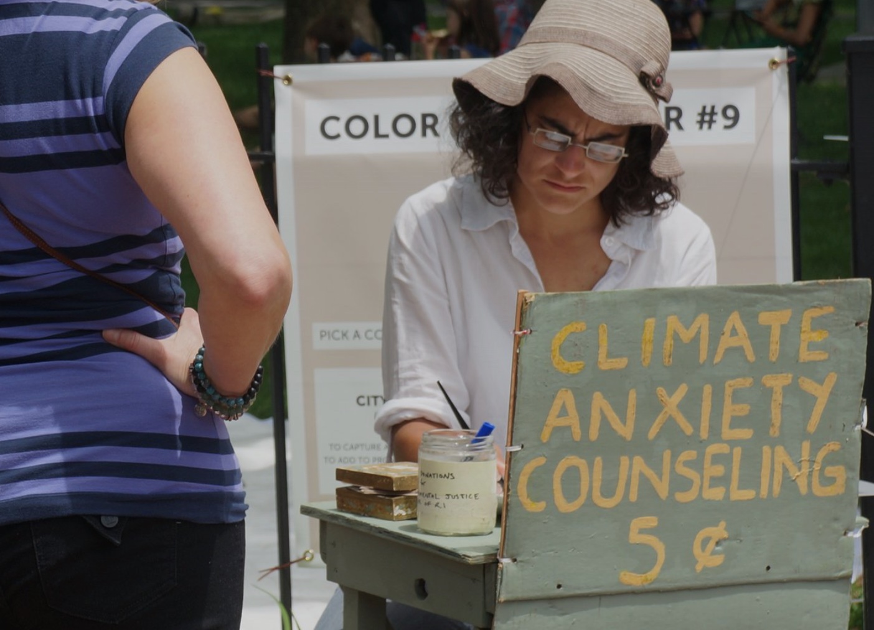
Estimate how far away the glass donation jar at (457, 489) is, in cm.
330.1
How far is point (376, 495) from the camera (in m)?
3.586
